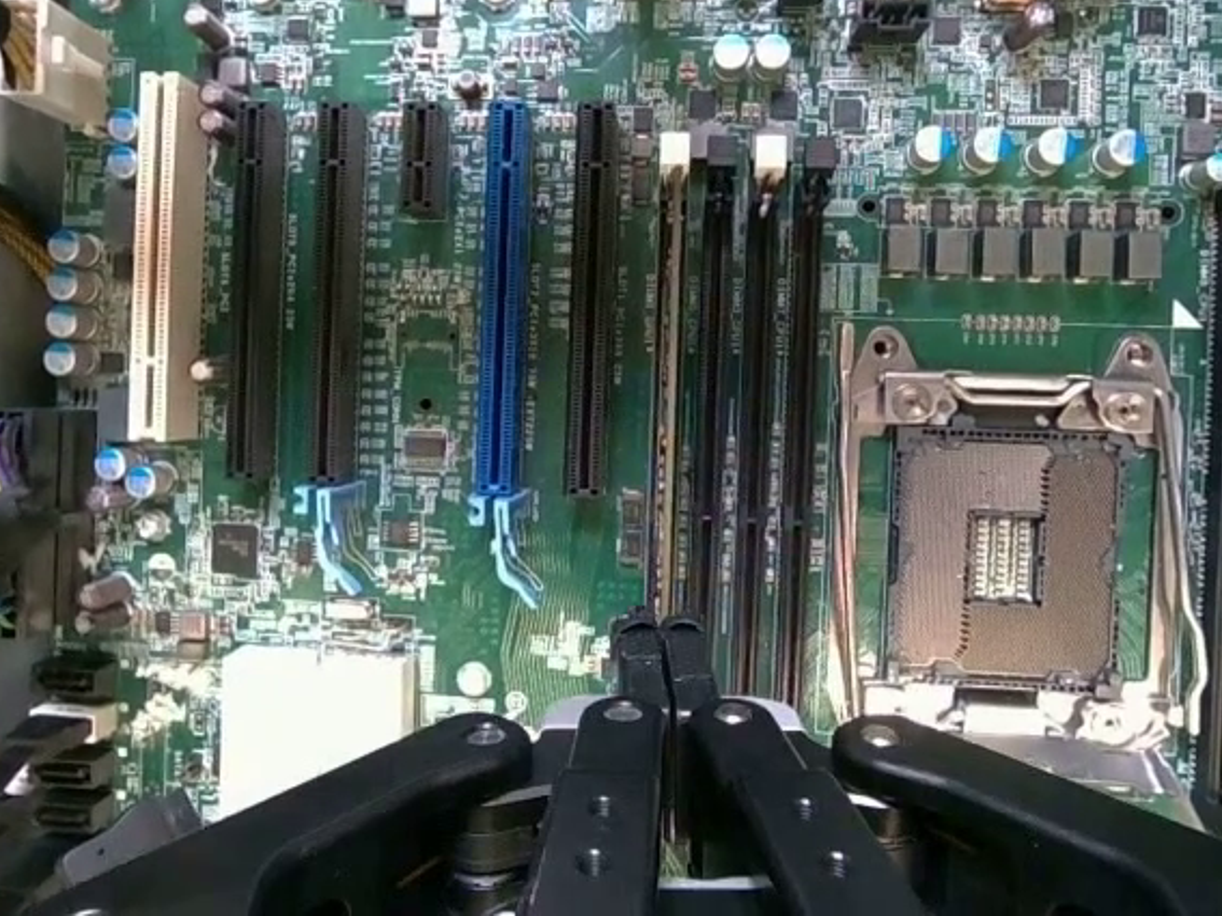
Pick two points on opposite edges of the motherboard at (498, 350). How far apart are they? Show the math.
Physical size ≈ 27.2 cm
Edge pixels: (48, 354), (1210, 346)
Size in the image = √((1210 − 48)² + (354 − 346)²) = 1162 px
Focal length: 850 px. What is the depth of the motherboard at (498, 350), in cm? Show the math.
Distance = focal length × physical size ÷ size in the image = 850 × 27.2 ÷ 1162 = 19.9 cm
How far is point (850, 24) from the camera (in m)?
0.20
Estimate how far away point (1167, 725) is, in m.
0.19
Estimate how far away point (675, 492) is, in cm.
19.8
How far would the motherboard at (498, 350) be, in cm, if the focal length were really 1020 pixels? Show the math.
Distance = focal length × physical size ÷ size in the image = 1020 × 27.2 ÷ 1162 = 23.9 cm
